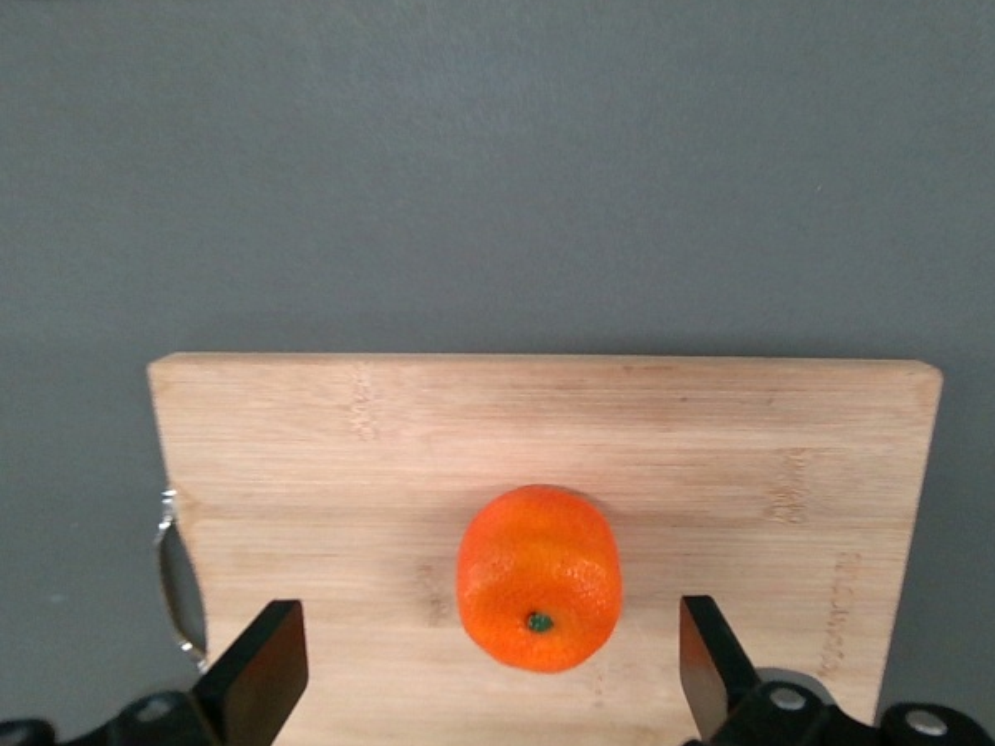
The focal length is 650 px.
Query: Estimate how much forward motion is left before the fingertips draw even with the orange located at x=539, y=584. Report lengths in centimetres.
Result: 6.6 cm
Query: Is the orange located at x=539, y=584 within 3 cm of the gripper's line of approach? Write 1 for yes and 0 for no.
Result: 1
